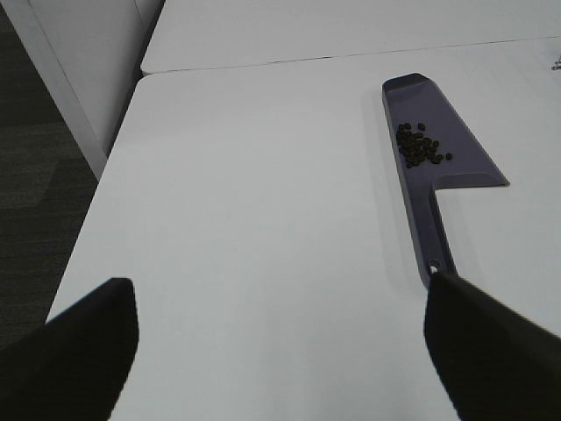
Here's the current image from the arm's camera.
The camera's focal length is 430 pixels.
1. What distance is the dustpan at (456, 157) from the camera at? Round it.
50 cm
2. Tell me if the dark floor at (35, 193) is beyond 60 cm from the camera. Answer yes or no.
yes
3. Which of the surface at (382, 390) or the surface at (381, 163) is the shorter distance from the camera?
the surface at (382, 390)
